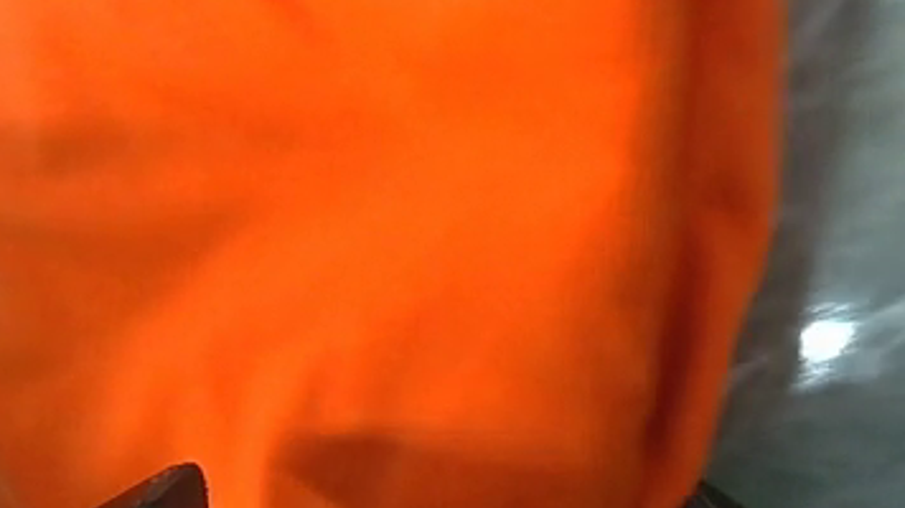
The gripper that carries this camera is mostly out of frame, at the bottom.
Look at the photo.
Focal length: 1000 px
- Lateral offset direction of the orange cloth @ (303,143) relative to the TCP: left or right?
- left
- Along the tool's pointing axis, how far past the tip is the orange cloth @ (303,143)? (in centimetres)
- about 3.8 centimetres
